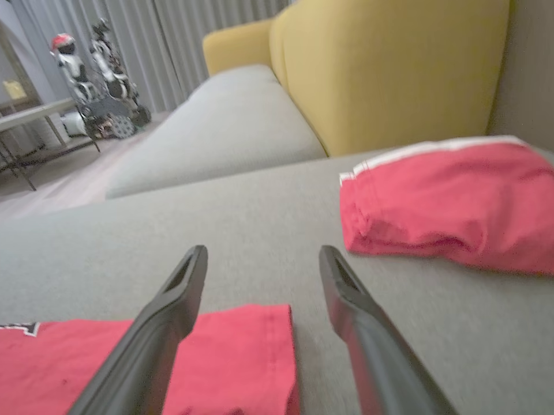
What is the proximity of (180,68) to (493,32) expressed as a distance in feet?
11.505

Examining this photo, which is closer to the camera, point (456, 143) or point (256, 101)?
point (456, 143)

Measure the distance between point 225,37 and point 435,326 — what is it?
2878 mm

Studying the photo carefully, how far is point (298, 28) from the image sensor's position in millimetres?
915

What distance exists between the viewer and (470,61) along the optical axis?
21.04 inches

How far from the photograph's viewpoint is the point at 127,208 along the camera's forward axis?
1.405ft

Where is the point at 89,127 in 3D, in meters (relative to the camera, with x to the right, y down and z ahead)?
(-1.863, -0.796, 2.761)

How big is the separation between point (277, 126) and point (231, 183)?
0.391 metres

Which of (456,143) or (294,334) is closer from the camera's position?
(294,334)

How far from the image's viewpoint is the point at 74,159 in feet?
7.626

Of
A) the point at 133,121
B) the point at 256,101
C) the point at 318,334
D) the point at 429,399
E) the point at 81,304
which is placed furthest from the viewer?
the point at 133,121

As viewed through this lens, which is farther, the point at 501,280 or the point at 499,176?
the point at 499,176

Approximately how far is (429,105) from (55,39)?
12.386 ft

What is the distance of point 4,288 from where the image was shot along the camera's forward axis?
0.300 meters

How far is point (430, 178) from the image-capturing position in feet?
0.939

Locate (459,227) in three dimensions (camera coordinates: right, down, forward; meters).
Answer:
(0.136, 0.015, 0.218)

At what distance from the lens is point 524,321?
0.192m

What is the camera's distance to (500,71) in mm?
560

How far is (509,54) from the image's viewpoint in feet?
1.780

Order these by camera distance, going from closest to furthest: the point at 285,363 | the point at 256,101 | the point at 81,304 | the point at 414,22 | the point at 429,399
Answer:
the point at 429,399, the point at 285,363, the point at 81,304, the point at 414,22, the point at 256,101

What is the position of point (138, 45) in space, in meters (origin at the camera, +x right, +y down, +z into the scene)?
(-1.566, -1.835, 3.245)

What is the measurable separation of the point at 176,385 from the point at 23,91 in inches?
136.20

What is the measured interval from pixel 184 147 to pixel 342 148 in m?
0.391
